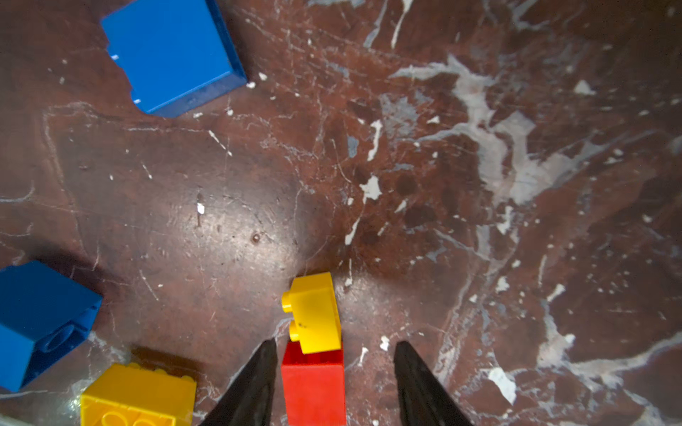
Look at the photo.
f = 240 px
Estimate the small yellow lego at [309, 300]'s real width, not how big it looks in the image. In inches, please.
It measures about 0.8 in.
need distance the blue lego at [48, 306] to the small yellow lego at [309, 300]
In inches, please.
They're about 4.9 in apart.
